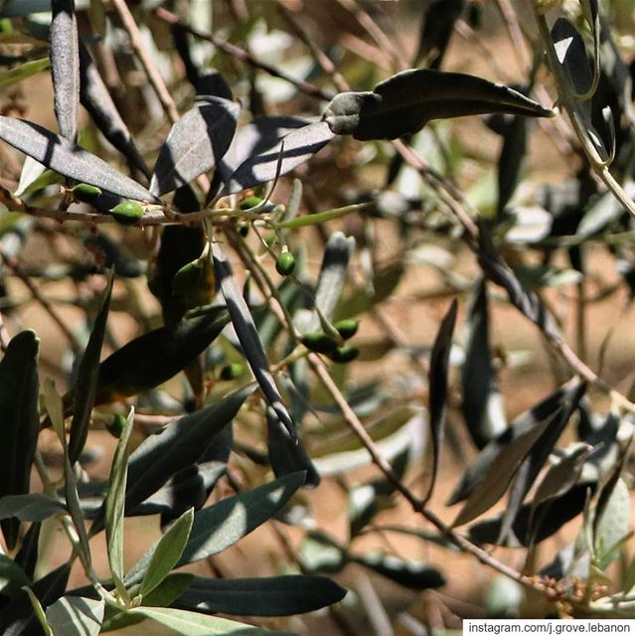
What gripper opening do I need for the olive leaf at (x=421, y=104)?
roughly 1.4 centimeters
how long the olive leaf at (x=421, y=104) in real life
roughly 5.7 centimeters
